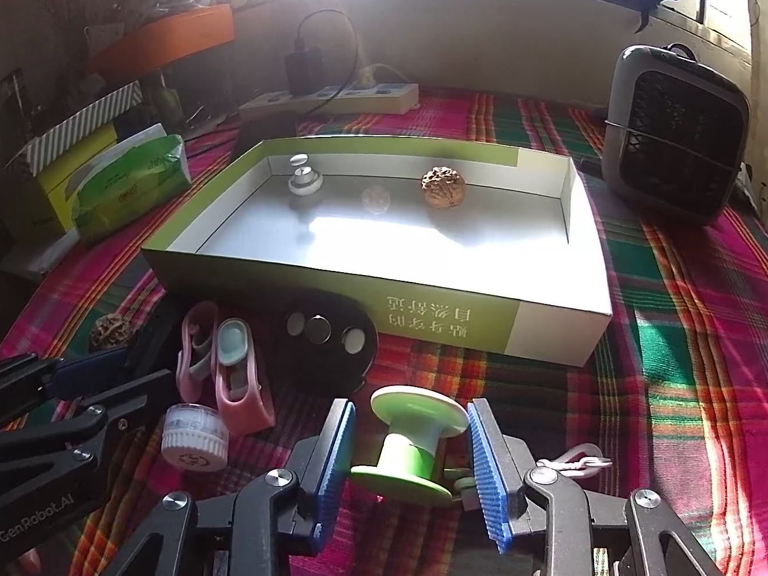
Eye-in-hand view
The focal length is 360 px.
Tell me the distance from the viewpoint to the white cap.
(a) 57 millimeters
(b) 103 millimeters
=> b
Determine whether the walnut at column 442, row 184 is narrower than 64 millimeters.
(a) No
(b) Yes
=> b
Give me the range from the camera to the walnut at column 442, row 184.
(a) 203 millimeters
(b) 102 millimeters
=> a
Work out how far the green plastic spool is from the camera's viewpoint.
(a) 153 millimeters
(b) 73 millimeters
(c) 50 millimeters
(d) 106 millimeters
=> d
